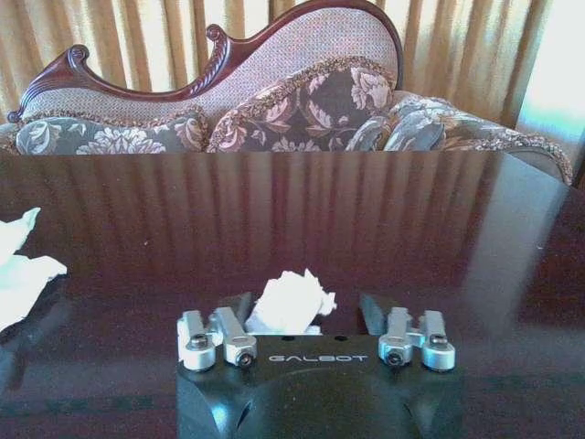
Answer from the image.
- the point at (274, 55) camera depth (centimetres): 148.4
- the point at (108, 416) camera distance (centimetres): 16.2
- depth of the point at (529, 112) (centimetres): 178.0
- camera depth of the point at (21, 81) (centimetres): 195.7
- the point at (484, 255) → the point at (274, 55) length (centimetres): 141.8
